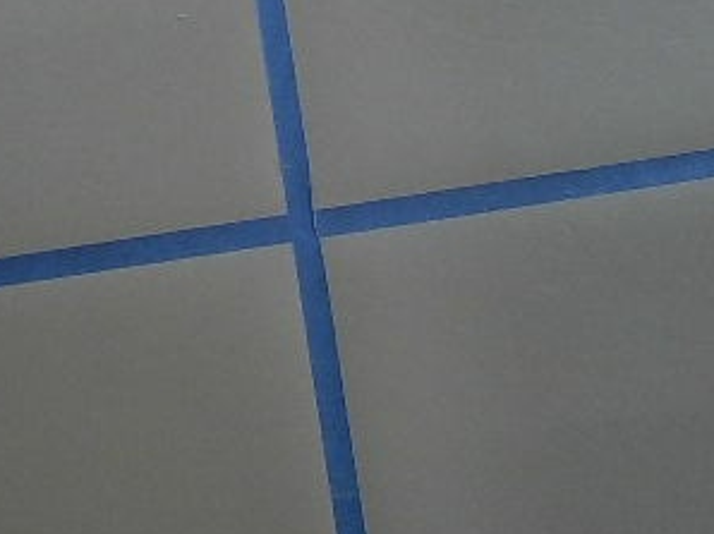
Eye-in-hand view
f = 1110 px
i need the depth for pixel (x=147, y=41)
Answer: 38 cm
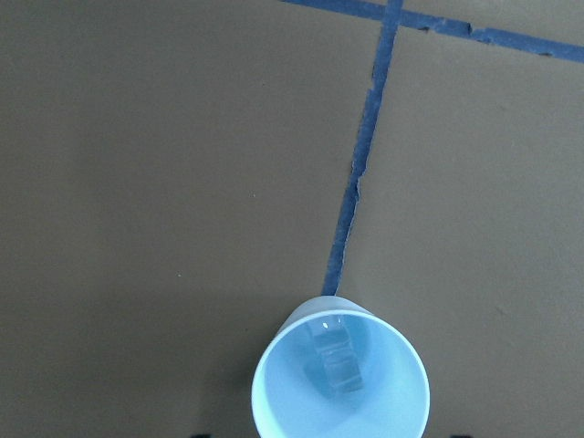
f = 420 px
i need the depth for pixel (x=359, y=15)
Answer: 26 cm
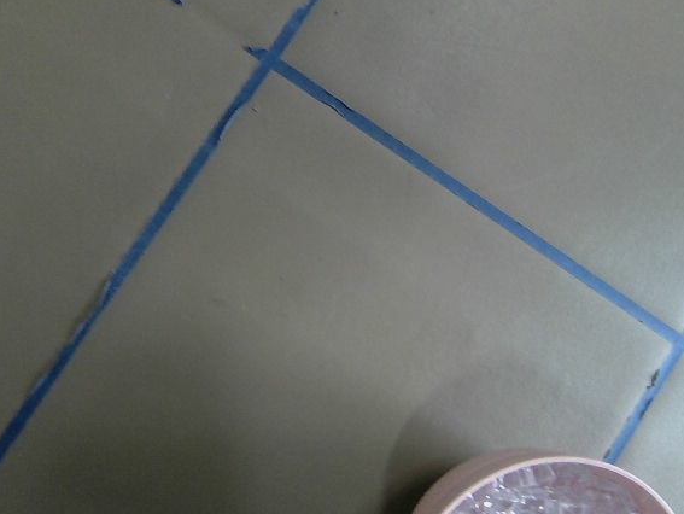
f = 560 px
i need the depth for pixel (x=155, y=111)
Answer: 40 cm
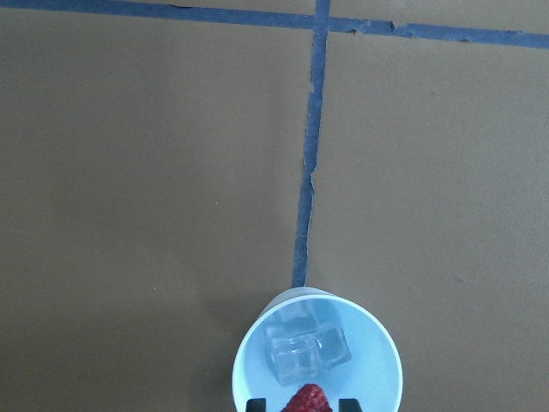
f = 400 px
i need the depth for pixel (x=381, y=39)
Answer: 27 cm
